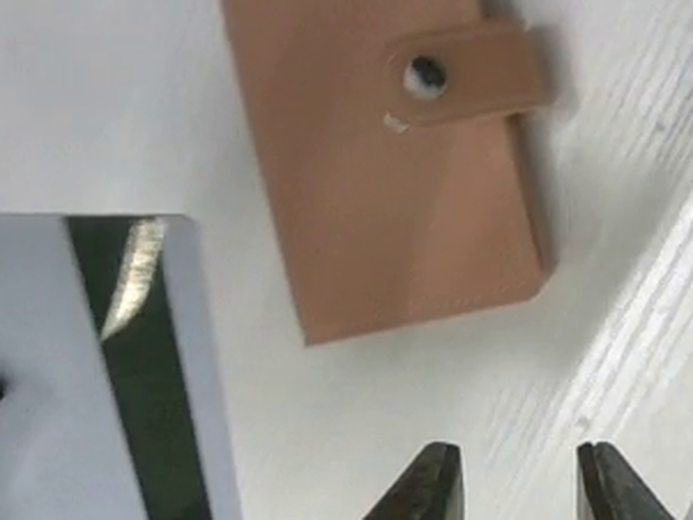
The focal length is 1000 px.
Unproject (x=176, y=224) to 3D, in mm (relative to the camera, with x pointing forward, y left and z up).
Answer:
(156, 24, 5)

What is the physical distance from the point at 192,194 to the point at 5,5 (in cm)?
9.7

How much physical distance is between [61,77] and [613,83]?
0.19 meters

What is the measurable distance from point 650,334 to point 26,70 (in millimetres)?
228

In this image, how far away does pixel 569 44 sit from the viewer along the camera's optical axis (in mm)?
240

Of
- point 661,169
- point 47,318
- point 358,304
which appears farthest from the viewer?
point 358,304

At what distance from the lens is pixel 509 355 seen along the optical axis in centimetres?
25.9

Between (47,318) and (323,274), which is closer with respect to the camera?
(47,318)

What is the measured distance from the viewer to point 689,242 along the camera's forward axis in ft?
0.74

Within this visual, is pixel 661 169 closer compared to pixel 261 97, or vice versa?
pixel 661 169

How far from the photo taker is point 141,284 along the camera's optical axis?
16.2 centimetres

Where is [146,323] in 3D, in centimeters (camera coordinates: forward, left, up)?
(16.7, 3.1, -1.1)

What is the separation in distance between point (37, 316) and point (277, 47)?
12.8 cm

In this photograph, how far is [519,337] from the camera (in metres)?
0.26

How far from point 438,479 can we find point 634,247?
0.433ft

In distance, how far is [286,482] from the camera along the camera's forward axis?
12.28 inches

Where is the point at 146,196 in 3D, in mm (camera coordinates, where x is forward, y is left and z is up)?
(332, 61, 19)

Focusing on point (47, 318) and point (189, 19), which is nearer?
point (47, 318)

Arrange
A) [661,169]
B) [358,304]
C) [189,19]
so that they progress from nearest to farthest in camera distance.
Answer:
[661,169]
[358,304]
[189,19]

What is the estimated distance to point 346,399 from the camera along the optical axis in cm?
29.4

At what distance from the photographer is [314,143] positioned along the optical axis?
0.884 ft

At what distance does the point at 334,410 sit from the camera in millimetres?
297
